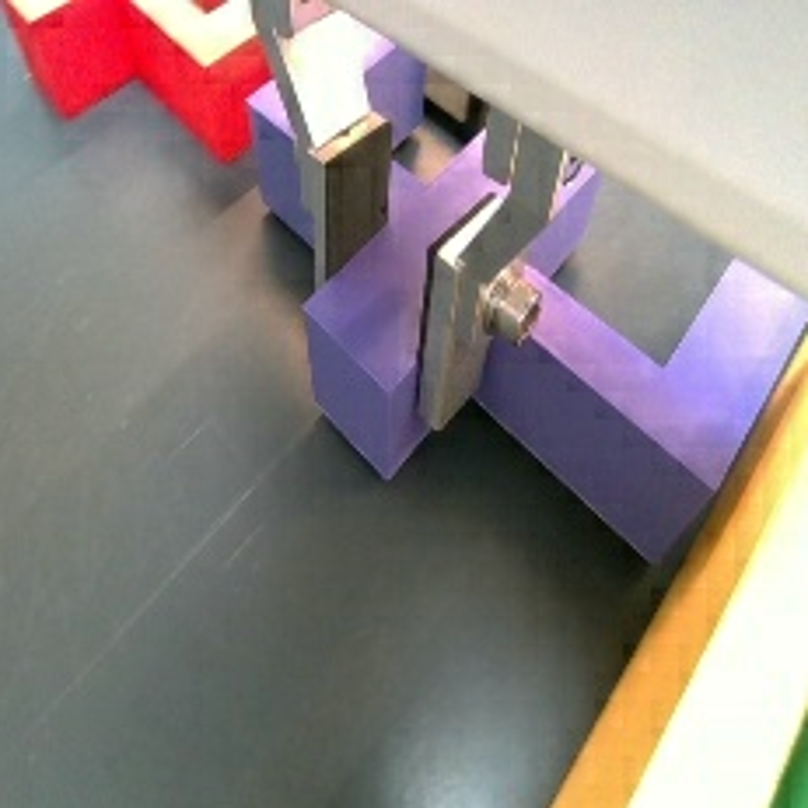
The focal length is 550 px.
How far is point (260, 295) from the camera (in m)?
0.186
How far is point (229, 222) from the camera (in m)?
0.199
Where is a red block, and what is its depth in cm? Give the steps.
Pixel: (78, 50)
Edges: (30, 60), (127, 46)
Span in pixels = sqrt((127 - 30)^2 + (60 - 46)^2) = 98 px
Physical span ≈ 3.7 cm
Distance from the camera = focal length * physical span / span in pixels = 550 * 3.7 / 98 = 20.8 cm
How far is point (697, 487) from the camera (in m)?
0.124
